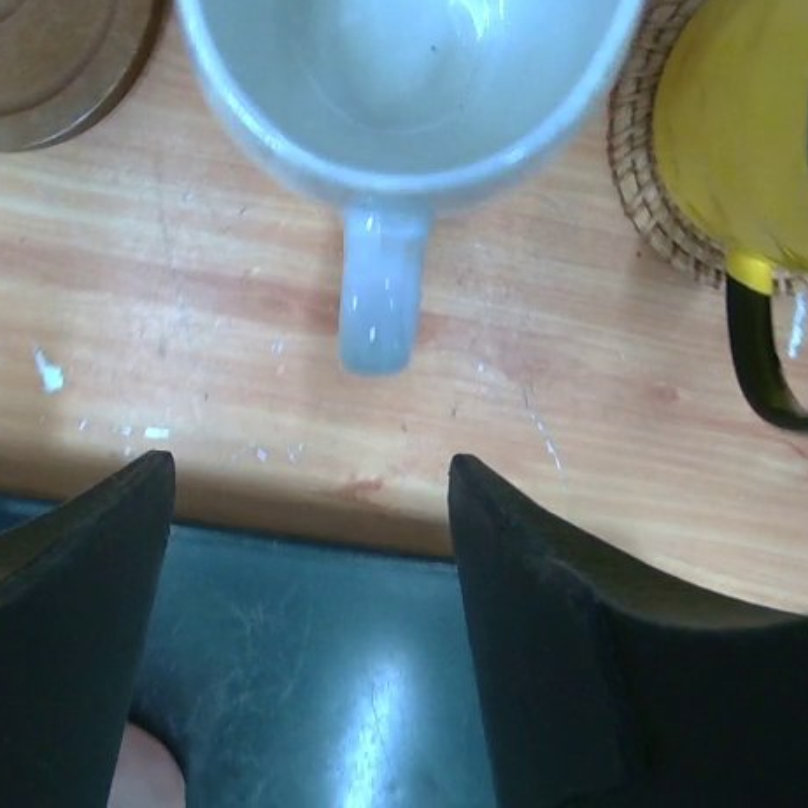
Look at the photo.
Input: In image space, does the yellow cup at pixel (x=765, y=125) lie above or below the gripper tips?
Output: Above.
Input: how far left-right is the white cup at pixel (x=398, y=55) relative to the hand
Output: Right by 2.3 cm.
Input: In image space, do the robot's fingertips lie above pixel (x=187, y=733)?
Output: Yes.
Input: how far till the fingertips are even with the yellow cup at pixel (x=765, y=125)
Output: 4.2 cm.
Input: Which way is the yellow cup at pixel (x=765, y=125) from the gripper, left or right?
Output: Right.
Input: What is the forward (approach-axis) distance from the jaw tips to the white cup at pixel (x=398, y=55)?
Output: 11.4 cm.
